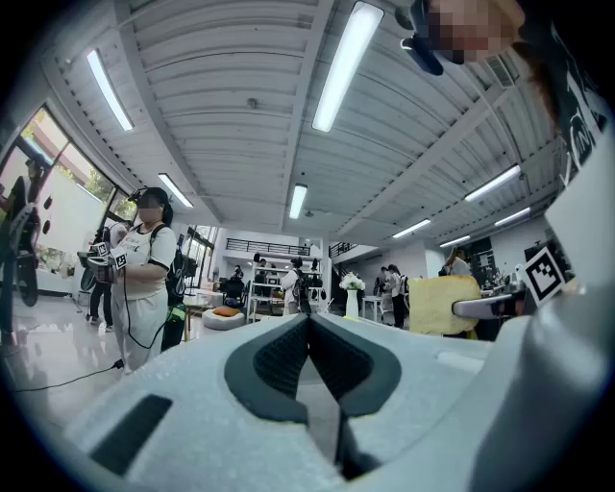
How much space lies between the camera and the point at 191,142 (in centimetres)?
164.4

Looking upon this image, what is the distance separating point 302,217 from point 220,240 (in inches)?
150.33

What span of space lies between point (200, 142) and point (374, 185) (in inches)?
123.36

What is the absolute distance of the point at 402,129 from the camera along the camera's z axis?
140.3 centimetres

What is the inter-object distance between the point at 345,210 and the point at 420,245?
10.852ft

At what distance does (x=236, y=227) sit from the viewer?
4.348 m

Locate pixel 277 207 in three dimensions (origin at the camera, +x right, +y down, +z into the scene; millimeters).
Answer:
(-746, -875, 3524)

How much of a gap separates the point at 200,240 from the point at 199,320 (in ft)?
11.135

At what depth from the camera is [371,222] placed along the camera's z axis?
3.980m

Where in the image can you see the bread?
(441, 306)

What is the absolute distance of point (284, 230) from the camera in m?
4.605

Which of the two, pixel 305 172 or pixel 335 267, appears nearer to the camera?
pixel 305 172

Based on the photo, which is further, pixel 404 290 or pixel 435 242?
pixel 435 242

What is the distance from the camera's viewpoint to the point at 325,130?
1.286 meters

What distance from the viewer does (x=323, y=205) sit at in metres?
3.381

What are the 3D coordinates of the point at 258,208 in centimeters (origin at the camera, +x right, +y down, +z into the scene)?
(-127.6, -88.5, 360.7)

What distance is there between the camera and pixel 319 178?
2.522 meters

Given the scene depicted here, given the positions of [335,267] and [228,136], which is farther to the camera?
[335,267]
